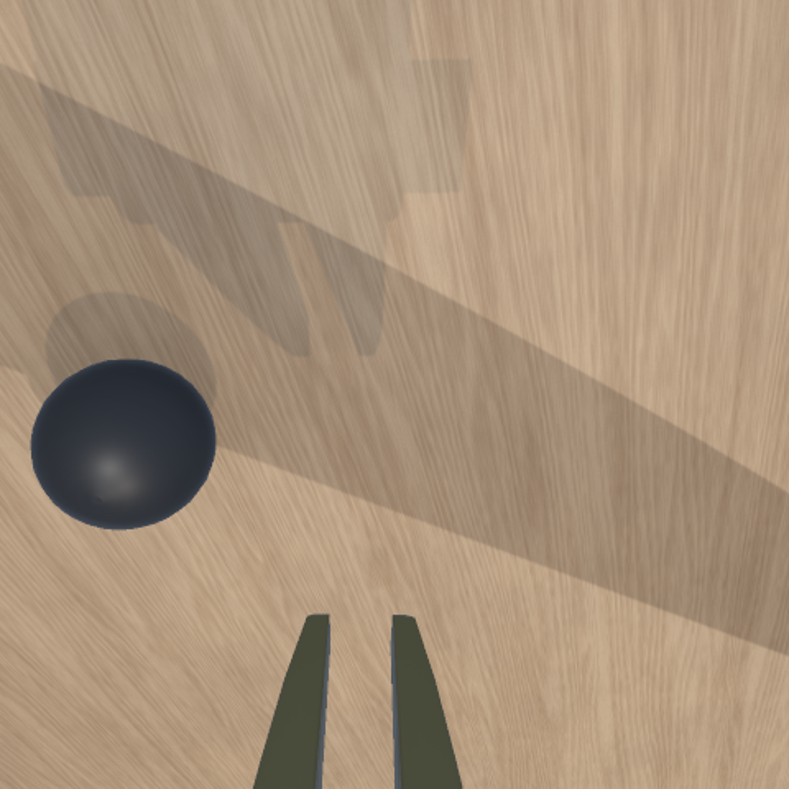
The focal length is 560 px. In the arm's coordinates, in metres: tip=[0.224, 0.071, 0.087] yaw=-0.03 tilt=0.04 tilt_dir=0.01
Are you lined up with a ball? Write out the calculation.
Ball: at (124, 444)
Spot straight below the gripper: (354, 421)
Offset right in the picture ≈ -0.067 m
Offset up in the picture ≈ 0.026 m (as if seen from straight overhead; perspective puts the point's pixel below the landing spot)
Picture right, in the arm's axes = (cos(yaw), sin(yaw)) = (cos(-0.03), sin(-0.03)) = (1.000, -0.030)
Picture up, in the arm's axes = (-sin(yaw), cos(yaw)) = (0.030, 1.000)
Move = offset right * picture right + offset up * picture up = -0.067 * (1.000, -0.030) + 0.026 * (0.030, 1.000) = (-0.066, 0.028) m
Target = tip + move = (0.224, 0.071) + (-0.066, 0.028) = (0.158, 0.099) m
Length of the move = sqrt((-0.066)^2 + 0.028^2) = 0.072 m
Lined up (within 0.02 m)? 0.072 >= 0.02, so no
